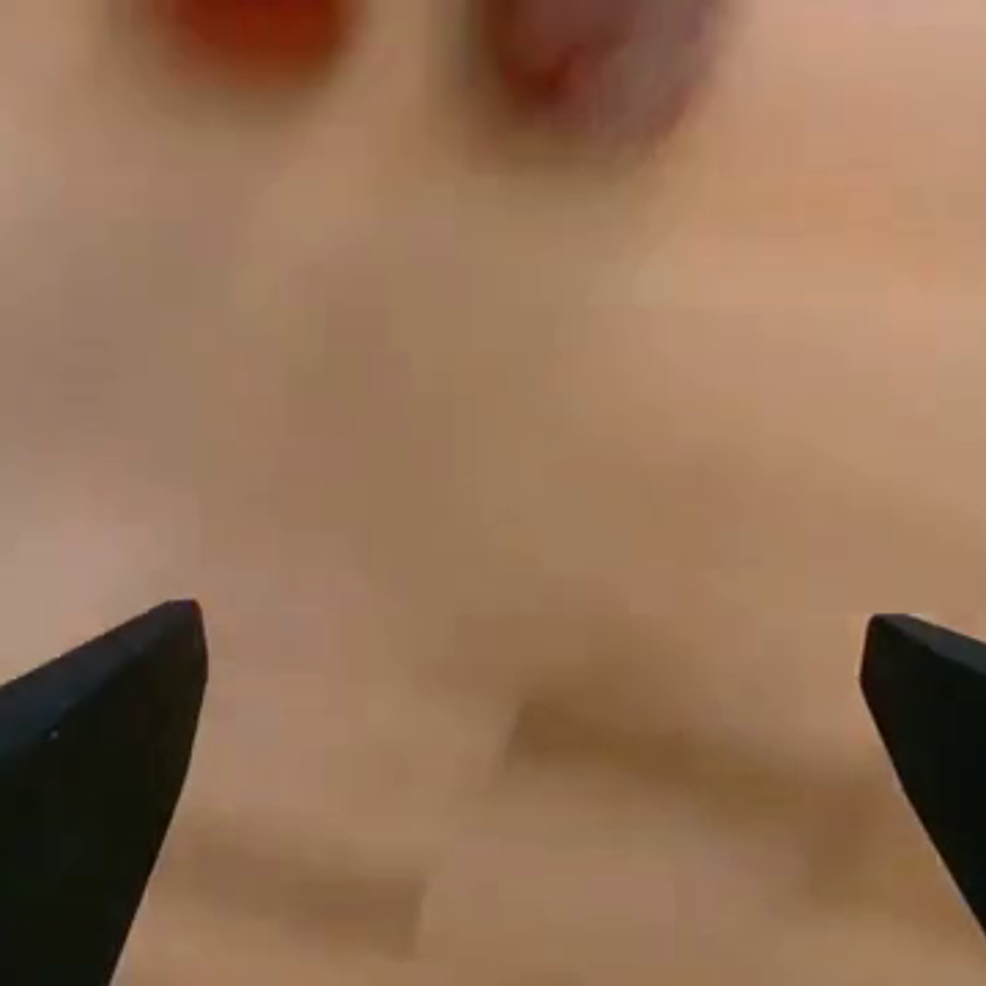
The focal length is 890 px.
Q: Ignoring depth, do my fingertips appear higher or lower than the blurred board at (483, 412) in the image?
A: lower
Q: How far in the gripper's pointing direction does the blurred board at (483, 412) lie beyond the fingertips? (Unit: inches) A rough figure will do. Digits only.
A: 10
